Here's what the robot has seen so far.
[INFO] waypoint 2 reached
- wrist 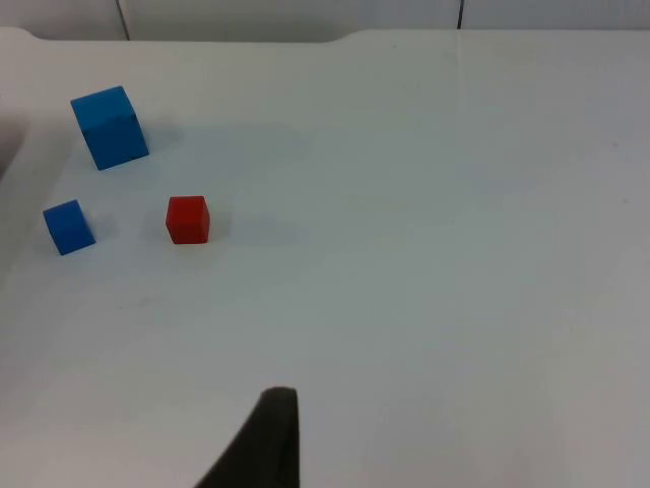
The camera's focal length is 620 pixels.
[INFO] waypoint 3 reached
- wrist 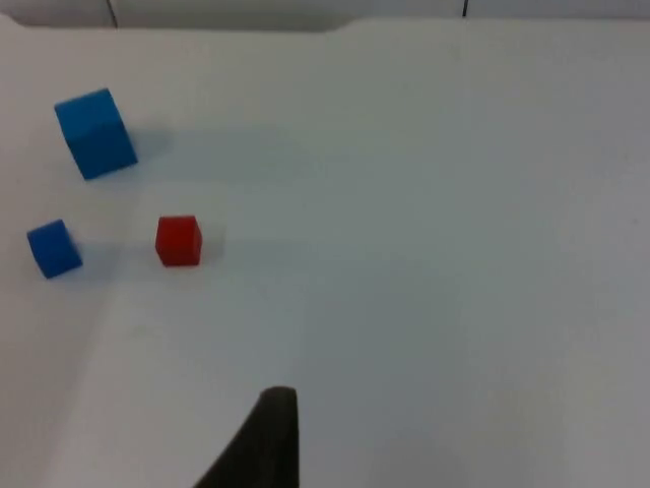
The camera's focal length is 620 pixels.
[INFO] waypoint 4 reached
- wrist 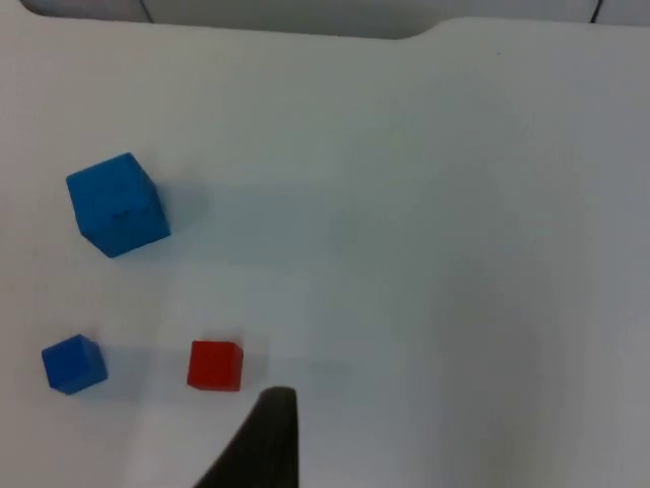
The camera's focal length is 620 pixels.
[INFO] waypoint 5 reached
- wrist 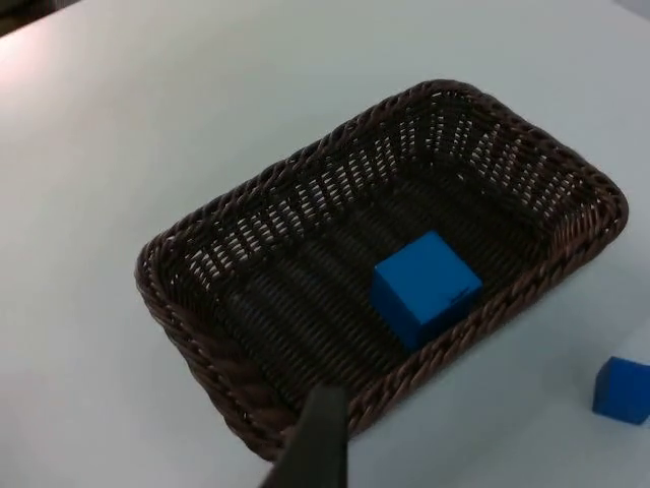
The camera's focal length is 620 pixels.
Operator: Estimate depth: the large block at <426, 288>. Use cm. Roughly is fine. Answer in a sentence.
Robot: The camera is 39 centimetres from the large block at <426, 288>.
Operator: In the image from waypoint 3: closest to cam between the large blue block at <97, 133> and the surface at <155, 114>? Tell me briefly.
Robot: Looks like the large blue block at <97, 133>.
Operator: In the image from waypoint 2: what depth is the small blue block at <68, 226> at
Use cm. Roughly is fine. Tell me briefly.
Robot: 51 centimetres or so.
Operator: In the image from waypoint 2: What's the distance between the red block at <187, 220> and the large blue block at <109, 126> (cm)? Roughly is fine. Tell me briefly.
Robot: Roughly 13 centimetres.
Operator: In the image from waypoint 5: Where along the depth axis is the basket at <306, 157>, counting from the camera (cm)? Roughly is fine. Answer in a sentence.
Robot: It's about 45 centimetres away.
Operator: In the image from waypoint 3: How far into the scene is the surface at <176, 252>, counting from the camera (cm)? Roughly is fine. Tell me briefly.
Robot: 49 centimetres or so.
